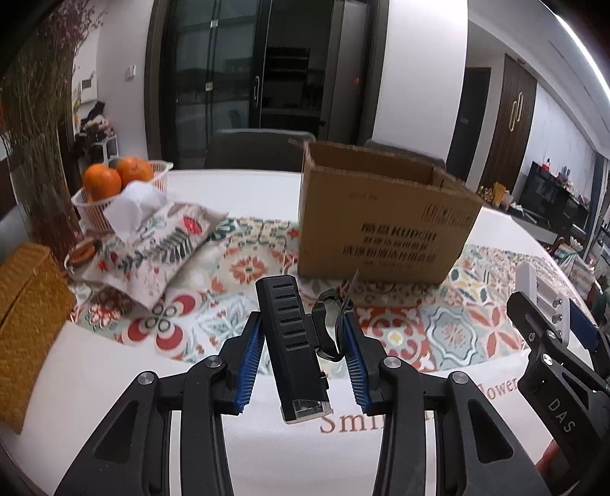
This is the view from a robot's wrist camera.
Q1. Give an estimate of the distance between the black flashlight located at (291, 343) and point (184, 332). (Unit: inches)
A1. 7.3 inches

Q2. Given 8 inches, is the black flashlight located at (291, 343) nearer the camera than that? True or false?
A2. True

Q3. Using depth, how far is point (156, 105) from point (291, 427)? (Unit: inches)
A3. 73.0 inches

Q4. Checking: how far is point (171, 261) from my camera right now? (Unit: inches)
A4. 10.3 inches

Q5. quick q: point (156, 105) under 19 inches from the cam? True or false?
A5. False

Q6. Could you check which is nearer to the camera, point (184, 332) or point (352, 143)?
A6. Point (184, 332)

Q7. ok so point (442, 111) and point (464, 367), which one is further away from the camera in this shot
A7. Point (442, 111)

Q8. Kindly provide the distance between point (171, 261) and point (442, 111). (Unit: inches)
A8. 65.7 inches

